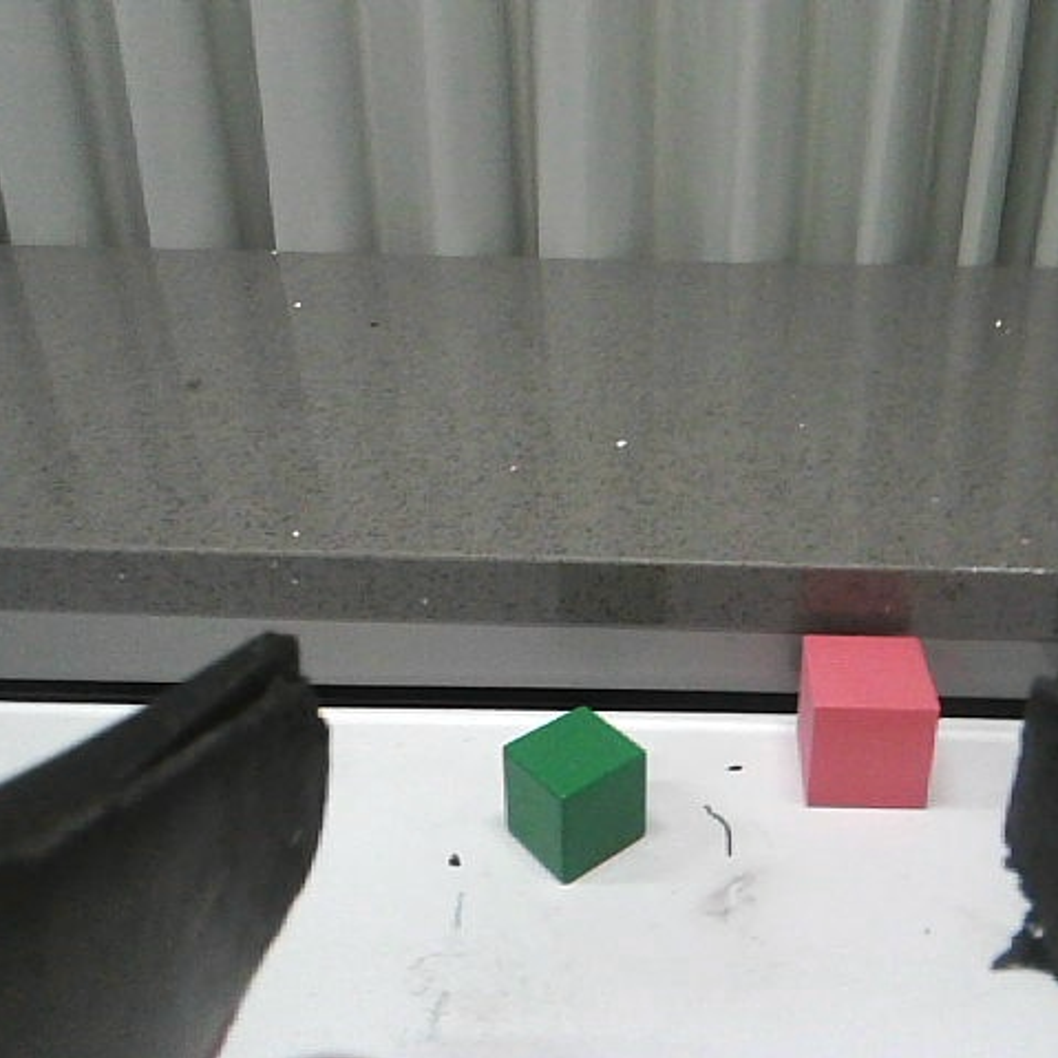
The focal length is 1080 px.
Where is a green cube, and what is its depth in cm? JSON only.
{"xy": [573, 774], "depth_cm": 47.7}
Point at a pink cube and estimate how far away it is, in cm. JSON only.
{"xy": [869, 701], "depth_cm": 51.1}
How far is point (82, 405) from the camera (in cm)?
73.3
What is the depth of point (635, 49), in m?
1.078
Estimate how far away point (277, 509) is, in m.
0.601
